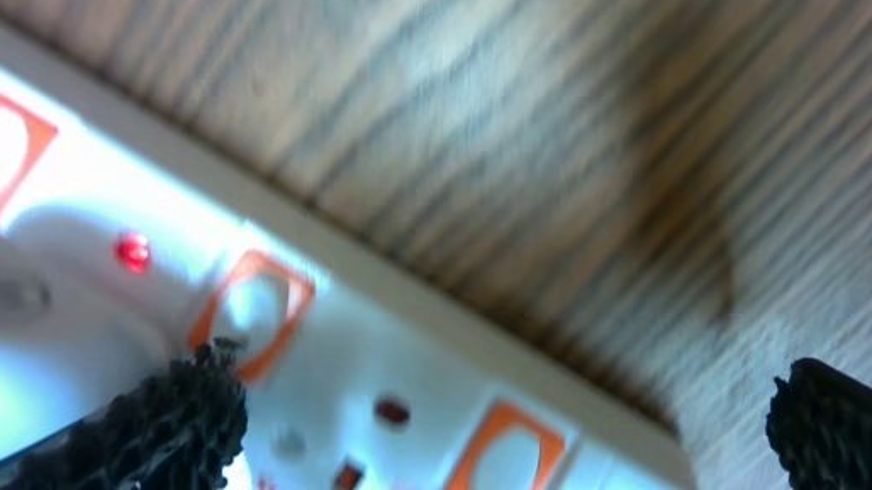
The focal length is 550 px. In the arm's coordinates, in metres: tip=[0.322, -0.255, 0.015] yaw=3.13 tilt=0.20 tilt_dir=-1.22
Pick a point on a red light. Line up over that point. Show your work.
Red light: at (134, 246)
Going straight down, the gripper lands at: (524, 344)
Gap right in the picture ≈ -0.068 m
Gap up in the picture ≈ 0.021 m
Picture right, in the arm's axes = (cos(yaw), sin(yaw)) = (cos(3.13), sin(3.13)) = (-1.000, 0.012)
Picture up, in the arm's axes = (-sin(yaw), cos(yaw)) = (-0.012, -1.000)
Move = gap right × picture right + gap up × picture up = -0.068 × (-1.000, 0.012) + 0.021 × (-0.012, -1.000) = (0.068, -0.022) m
New position = tip + move = (0.322, -0.255) + (0.068, -0.022) = (0.390, -0.277) m
Distance to move = √(0.068² + (-0.022)²) = 0.071 m
Already lined up (within 0.02 m)? 0.071 ≥ 0.02, so no
